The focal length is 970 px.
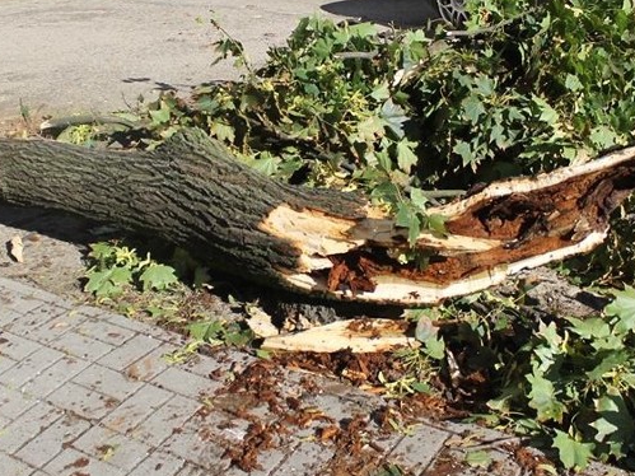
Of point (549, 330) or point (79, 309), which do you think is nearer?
point (549, 330)

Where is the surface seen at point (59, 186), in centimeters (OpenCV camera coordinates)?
(-137, -27, 512)

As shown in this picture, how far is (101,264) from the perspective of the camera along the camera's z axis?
5113mm

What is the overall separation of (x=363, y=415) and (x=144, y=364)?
3.42 ft

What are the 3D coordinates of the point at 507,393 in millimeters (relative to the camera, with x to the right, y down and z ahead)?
(737, 606, 3860)

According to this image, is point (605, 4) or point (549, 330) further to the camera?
point (605, 4)

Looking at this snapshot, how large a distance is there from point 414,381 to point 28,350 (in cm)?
177

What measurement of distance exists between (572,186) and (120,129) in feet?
10.6

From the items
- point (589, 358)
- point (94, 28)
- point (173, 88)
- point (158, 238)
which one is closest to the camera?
point (589, 358)

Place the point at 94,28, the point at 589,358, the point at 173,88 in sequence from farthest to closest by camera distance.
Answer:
the point at 94,28
the point at 173,88
the point at 589,358

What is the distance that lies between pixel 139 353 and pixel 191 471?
3.05ft

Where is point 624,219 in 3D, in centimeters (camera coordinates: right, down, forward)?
(147, -9, 473)

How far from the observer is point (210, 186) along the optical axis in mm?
4490

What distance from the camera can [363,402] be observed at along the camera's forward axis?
13.1 feet

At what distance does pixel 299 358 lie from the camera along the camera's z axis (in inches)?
169

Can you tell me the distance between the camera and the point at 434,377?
4.16m

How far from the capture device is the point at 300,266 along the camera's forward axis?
166 inches

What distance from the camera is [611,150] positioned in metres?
4.42

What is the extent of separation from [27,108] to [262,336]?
13.1 feet

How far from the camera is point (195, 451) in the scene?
374cm

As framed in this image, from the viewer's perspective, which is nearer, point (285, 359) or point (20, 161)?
point (285, 359)

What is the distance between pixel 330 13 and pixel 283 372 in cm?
741

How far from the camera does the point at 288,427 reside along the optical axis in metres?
3.85
